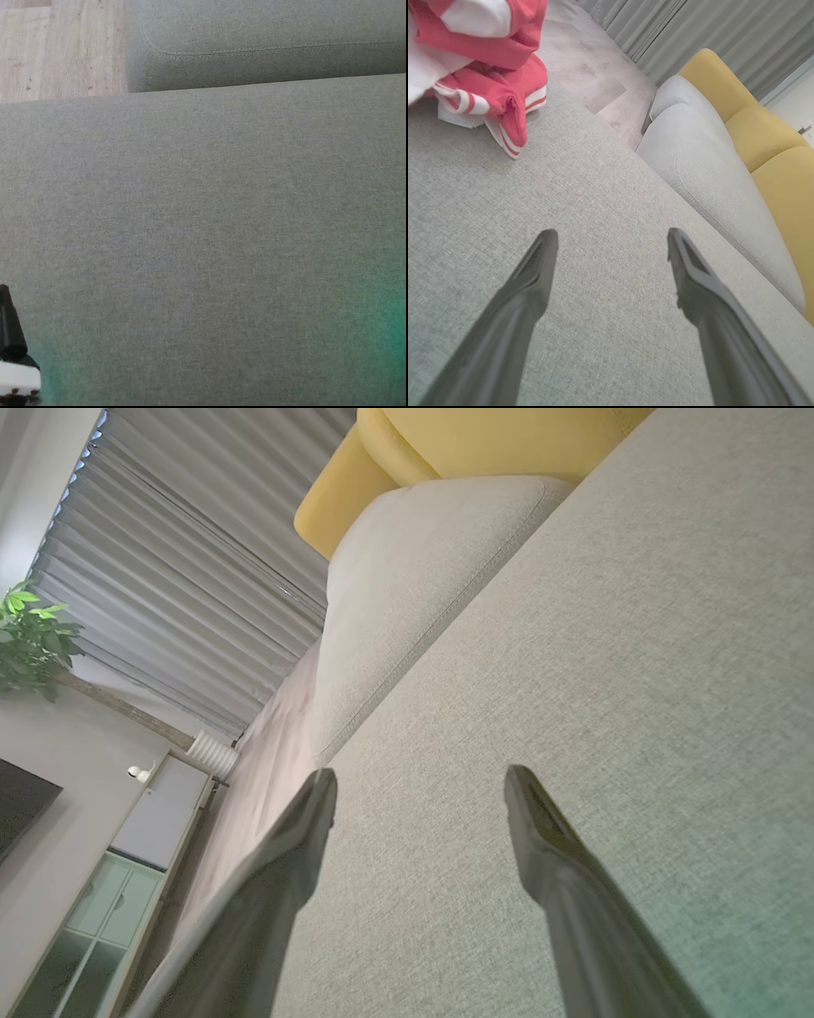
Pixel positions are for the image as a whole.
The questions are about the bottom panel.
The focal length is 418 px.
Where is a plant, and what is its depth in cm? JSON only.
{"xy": [10, 641], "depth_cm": 261.4}
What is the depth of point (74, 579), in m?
3.256
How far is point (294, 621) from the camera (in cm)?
364.4
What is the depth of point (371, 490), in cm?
245.5
